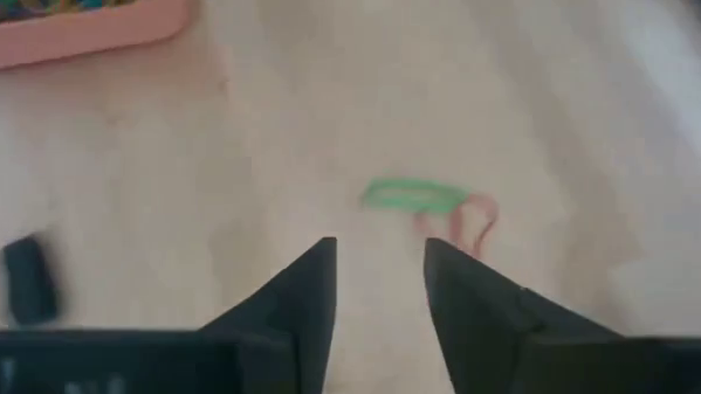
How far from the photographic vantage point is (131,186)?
28.1 centimetres

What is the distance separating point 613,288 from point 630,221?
60 mm

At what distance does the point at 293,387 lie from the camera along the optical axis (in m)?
0.06

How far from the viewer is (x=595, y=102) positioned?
0.35m

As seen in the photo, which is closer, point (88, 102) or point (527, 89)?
point (88, 102)

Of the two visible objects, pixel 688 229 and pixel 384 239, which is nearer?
pixel 384 239

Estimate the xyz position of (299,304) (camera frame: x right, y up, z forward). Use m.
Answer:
(-0.009, -0.019, 0.066)

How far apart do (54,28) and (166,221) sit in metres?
0.16

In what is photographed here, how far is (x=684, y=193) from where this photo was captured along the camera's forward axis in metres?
0.33

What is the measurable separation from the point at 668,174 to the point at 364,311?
0.29 m

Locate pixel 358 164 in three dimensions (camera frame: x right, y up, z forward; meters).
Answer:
(0.006, 0.026, 0.305)

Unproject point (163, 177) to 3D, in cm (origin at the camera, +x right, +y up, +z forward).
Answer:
(-14.2, 1.5, 28.6)

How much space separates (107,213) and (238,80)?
0.477 feet

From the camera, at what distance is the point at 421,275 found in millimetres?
283

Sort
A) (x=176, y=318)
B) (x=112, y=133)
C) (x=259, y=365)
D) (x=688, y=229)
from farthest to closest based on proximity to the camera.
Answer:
(x=688, y=229) → (x=112, y=133) → (x=176, y=318) → (x=259, y=365)

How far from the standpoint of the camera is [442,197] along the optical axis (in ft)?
1.00

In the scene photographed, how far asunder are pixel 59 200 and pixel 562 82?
42.8 cm

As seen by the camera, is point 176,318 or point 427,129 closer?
point 176,318

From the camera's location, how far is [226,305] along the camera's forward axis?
263 millimetres

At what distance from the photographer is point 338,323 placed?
0.27 metres

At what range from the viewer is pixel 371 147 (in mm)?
311

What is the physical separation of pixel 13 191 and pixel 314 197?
0.722ft

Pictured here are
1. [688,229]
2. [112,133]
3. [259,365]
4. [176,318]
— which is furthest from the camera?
[688,229]
